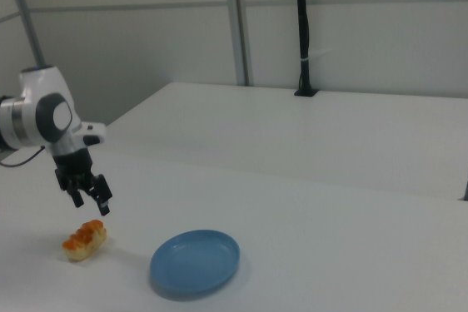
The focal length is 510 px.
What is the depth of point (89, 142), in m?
1.069
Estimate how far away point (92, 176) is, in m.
1.111
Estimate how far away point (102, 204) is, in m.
1.135
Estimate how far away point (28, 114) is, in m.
0.924
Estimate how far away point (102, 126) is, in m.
1.100
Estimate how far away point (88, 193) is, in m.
1.123
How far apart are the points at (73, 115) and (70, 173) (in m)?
0.127
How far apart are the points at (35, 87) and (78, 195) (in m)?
0.317
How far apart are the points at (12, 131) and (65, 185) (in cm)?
27.3
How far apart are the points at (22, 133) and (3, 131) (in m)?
0.036
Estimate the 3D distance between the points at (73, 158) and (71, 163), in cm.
1.3
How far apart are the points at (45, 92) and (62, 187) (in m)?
0.292
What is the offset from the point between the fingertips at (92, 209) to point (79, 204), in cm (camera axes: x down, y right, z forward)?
-1.1, -3.7, 2.0
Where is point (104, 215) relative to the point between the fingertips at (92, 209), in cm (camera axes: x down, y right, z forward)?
1.3, 3.6, -3.3
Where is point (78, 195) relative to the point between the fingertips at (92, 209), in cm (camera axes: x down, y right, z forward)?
-3.3, -3.7, 1.2
